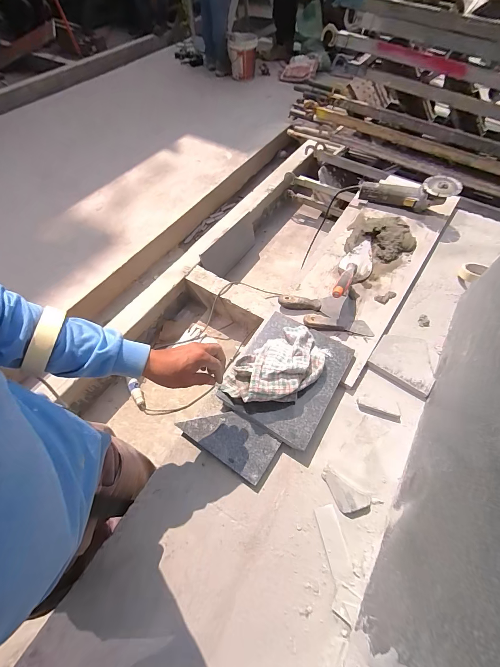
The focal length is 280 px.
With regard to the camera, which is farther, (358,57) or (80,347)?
(358,57)

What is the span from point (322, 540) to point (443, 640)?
0.246 metres

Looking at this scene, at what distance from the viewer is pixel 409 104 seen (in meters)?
1.624

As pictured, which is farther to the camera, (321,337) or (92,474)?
(321,337)

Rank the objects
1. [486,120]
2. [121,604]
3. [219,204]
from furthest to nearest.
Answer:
[219,204], [486,120], [121,604]

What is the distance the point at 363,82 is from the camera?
1672 millimetres

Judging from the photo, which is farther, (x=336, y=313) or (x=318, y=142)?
(x=318, y=142)

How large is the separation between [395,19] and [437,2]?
0.174m

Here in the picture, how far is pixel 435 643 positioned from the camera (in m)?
0.284

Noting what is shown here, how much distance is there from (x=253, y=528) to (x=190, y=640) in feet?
0.580

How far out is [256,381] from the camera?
21.83 inches

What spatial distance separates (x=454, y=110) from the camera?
153.7 centimetres

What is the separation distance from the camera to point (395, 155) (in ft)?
5.824

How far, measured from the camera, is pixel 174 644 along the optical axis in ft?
1.444

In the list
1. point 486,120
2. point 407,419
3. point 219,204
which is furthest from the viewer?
point 219,204

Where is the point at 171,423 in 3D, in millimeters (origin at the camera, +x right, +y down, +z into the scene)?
(-379, 435, 1349)

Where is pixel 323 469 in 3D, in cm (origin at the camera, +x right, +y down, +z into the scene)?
(14.9, 27.5, 56.7)

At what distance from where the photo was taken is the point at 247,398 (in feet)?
1.851

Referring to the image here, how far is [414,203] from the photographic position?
92.7cm

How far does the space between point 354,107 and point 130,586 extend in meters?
2.408

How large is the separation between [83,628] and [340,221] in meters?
1.169

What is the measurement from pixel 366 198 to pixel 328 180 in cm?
116.7

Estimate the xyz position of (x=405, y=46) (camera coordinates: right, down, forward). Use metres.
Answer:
(0.794, -1.462, 1.427)
